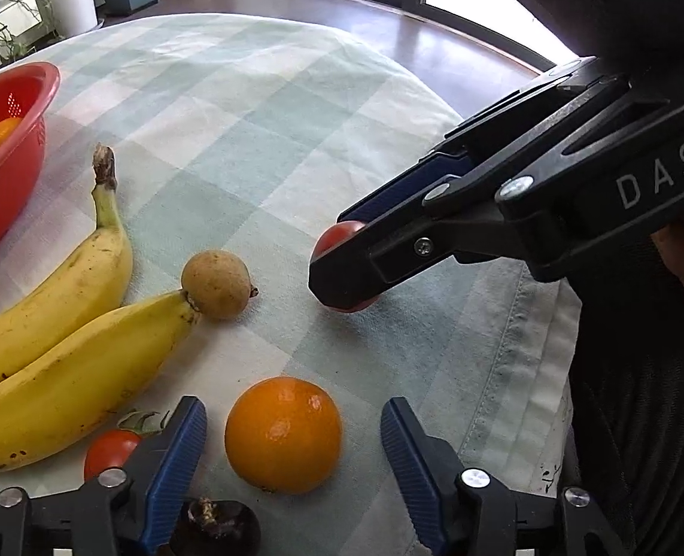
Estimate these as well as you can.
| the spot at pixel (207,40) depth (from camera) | 27.9 cm |
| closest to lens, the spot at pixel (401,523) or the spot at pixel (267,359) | The spot at pixel (401,523) |
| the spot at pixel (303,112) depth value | 22.0 cm |
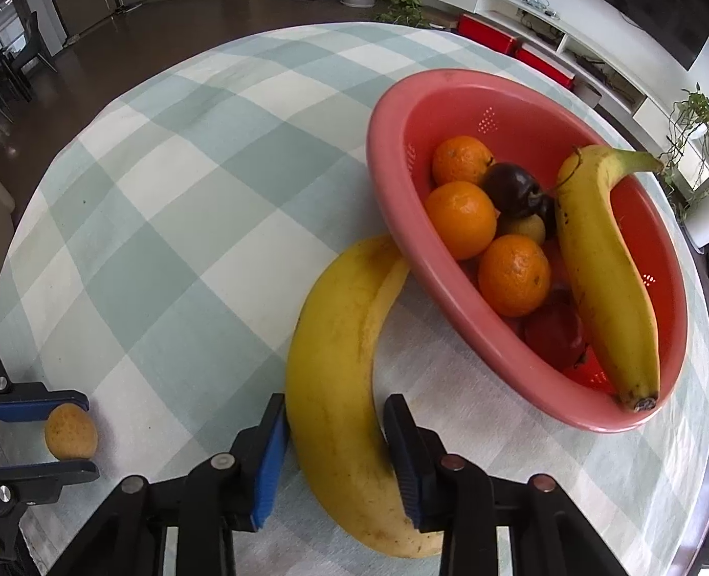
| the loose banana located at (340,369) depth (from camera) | 10.3 cm |
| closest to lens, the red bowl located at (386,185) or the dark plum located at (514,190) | The red bowl |
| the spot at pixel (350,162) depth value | 17.6 cm |
